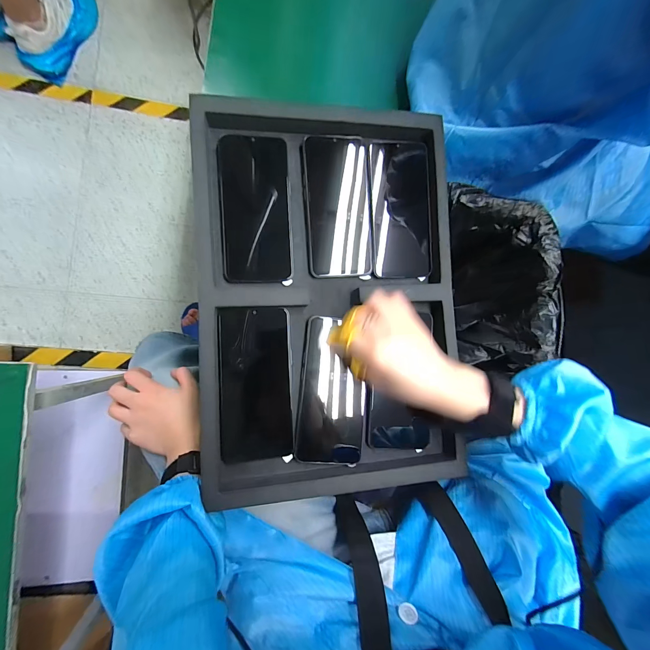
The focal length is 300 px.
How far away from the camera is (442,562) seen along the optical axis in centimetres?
34.9

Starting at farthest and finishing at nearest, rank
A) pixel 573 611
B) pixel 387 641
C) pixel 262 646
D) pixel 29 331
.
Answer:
pixel 29 331
pixel 573 611
pixel 262 646
pixel 387 641

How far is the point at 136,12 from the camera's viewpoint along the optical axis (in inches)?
36.77

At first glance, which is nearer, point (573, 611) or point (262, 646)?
point (262, 646)

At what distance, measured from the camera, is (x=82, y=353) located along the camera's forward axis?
0.831 m

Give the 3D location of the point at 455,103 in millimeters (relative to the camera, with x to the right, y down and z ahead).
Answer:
(189, -321, 442)

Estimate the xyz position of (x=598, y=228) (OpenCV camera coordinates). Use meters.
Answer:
(0.428, -0.151, 0.477)

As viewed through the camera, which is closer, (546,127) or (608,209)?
(546,127)

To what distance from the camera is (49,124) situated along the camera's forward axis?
0.848 meters

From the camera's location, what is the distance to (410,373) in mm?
299

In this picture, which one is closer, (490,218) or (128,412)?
(128,412)

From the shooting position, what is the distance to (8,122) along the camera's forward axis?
2.741 ft

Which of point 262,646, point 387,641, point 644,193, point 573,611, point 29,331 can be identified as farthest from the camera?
point 29,331

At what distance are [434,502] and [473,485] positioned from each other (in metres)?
0.059

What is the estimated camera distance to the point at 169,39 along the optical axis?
3.062ft

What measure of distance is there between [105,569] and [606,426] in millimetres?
442

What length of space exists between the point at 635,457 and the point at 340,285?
0.997ft

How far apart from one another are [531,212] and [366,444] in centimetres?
39.2

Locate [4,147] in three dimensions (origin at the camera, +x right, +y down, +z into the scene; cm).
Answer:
(-88.9, -49.1, 84.4)

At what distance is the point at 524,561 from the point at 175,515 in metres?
0.411

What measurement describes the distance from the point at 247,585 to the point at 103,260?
2.899 ft

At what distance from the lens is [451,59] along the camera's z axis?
433 mm

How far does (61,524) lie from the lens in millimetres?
693
